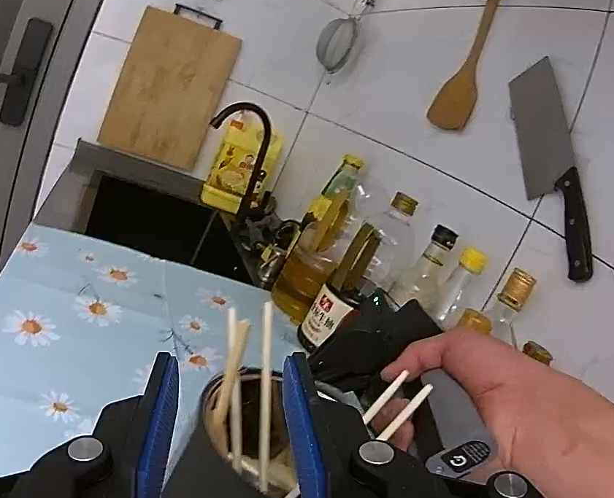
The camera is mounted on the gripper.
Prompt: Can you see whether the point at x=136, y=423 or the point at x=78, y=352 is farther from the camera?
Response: point at x=78, y=352

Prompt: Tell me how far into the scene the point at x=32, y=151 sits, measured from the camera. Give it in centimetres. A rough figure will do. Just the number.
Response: 99

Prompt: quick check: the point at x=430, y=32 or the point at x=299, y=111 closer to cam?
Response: point at x=430, y=32

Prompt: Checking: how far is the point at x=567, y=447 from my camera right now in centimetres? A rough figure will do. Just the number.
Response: 19

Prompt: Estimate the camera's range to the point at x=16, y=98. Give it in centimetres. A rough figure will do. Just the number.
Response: 91

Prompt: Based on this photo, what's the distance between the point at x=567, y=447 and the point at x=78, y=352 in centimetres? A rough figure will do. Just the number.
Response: 43

